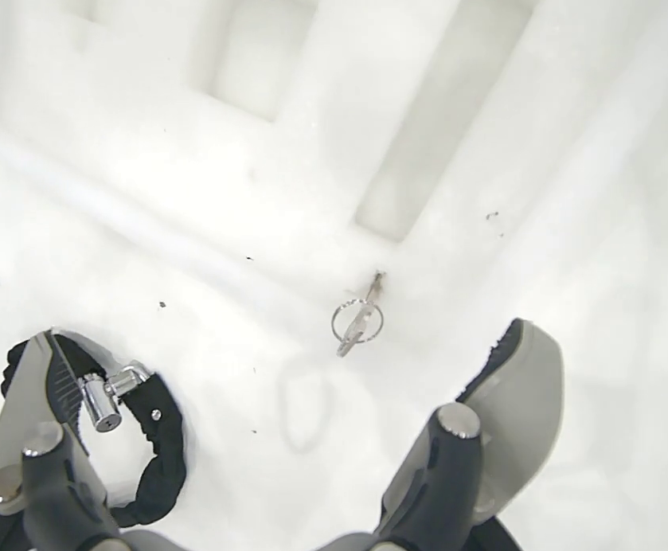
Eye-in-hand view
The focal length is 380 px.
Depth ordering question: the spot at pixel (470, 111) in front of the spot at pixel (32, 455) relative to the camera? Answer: No.
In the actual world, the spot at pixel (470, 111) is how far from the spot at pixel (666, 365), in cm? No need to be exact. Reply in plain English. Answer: approx 15 centimeters
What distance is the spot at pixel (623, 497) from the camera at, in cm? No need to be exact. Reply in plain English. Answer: Its depth is about 20 centimeters.
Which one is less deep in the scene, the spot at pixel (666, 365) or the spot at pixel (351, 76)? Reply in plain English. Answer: the spot at pixel (351, 76)
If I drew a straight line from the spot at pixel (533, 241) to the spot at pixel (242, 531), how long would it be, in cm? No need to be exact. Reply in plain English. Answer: Close to 29 centimeters.
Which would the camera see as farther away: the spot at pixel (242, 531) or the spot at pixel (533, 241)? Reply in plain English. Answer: It would be the spot at pixel (242, 531).
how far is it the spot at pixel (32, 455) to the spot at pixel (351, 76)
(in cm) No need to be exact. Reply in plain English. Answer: It's about 16 centimeters.
